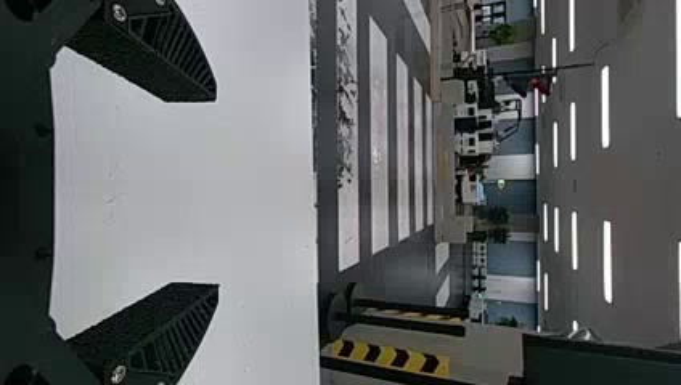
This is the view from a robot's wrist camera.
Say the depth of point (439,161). 690.3 centimetres
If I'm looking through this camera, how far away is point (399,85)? 418.6 centimetres
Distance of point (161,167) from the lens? 36.7 centimetres
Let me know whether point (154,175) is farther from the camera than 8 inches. Yes
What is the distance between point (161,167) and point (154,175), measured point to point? 1.2 centimetres
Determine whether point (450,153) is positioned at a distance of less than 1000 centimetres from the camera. Yes
